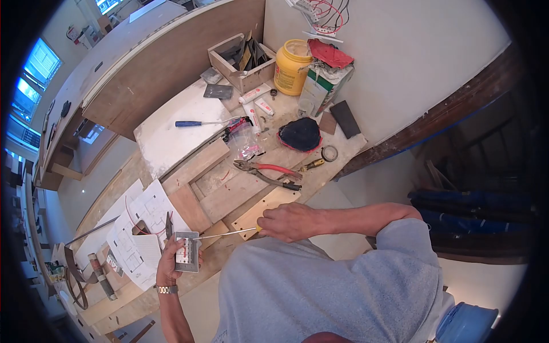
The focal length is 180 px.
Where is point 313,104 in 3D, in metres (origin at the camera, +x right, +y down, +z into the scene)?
(0.144, -0.252, 0.630)

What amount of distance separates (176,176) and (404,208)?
70.9 centimetres

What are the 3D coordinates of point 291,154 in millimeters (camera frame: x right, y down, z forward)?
(57, -55, 617)

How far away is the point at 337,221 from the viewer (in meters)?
0.350

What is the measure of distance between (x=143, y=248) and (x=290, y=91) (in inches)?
33.96

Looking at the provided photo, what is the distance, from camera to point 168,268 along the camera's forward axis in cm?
35.2

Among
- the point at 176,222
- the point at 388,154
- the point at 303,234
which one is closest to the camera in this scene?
the point at 303,234

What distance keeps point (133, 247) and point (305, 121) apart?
33.41 inches

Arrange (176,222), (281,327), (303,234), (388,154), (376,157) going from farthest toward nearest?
1. (376,157)
2. (388,154)
3. (176,222)
4. (303,234)
5. (281,327)

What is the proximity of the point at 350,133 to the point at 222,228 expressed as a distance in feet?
2.039

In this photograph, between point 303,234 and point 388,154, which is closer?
point 303,234

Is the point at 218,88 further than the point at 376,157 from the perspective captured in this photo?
No

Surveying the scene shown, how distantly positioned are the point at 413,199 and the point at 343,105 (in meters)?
1.970

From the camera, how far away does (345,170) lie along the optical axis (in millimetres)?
1084

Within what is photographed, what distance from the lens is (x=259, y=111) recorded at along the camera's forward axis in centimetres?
69.4

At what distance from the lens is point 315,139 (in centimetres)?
61.3

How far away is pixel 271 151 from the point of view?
0.617 meters

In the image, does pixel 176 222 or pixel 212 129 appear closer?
pixel 176 222

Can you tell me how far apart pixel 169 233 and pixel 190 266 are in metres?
0.164

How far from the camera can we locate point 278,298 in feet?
0.741

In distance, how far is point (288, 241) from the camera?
0.370 m

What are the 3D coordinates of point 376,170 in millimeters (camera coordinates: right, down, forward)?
(1146, 1, 1767)

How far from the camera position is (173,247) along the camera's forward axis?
366 millimetres
